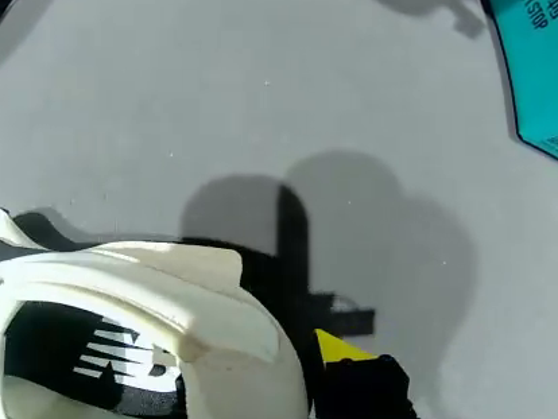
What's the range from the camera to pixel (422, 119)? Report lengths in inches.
approximately 6.3 inches

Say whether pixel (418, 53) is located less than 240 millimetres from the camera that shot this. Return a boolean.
true

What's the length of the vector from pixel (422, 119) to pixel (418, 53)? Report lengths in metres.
approximately 0.056 metres

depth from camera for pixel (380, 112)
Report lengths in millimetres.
approximately 161 millimetres

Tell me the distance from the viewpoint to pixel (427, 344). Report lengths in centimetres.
approximately 14.8 centimetres

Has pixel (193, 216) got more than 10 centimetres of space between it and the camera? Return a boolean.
true

